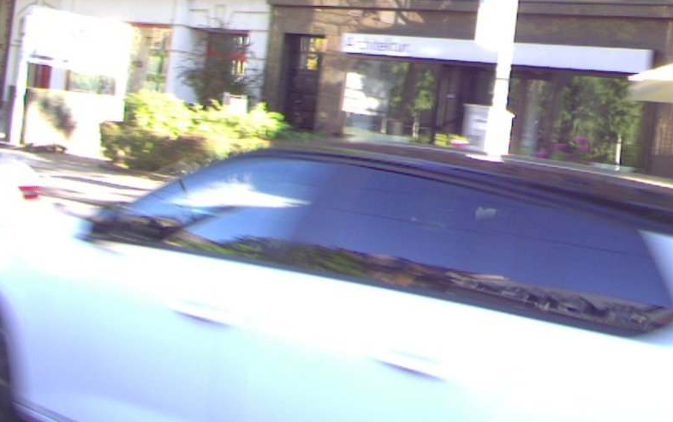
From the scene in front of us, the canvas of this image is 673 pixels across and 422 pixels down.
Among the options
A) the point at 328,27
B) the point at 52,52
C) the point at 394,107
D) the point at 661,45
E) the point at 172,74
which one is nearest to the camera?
the point at 661,45

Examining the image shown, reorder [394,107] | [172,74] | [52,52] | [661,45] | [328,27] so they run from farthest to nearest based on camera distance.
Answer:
[172,74], [394,107], [328,27], [52,52], [661,45]

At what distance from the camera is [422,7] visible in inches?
743

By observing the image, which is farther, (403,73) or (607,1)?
(403,73)

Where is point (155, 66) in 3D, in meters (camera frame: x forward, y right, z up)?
(26.70, -5.29, 4.23)

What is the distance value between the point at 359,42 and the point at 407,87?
3.67 metres

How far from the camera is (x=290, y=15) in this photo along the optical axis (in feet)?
71.8

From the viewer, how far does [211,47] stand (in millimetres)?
25182

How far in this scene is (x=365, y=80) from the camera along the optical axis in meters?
20.7

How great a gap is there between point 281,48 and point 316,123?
2.33 metres

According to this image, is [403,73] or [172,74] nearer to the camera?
[403,73]

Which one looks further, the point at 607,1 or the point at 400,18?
the point at 400,18

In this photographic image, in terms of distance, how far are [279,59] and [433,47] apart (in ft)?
17.1

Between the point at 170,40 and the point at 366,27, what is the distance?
6876 millimetres

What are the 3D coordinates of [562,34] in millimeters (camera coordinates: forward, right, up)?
(16728, 4615, 3482)

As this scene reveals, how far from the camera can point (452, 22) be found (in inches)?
730

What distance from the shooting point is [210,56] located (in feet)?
82.2

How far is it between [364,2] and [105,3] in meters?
9.95

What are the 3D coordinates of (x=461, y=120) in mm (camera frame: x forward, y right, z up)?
(18618, 2795, 1936)

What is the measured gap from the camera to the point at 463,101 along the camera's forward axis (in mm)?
18532

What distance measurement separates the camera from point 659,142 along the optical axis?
15339 millimetres

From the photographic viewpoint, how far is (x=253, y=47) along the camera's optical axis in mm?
22693

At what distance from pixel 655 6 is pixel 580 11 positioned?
5.20 ft
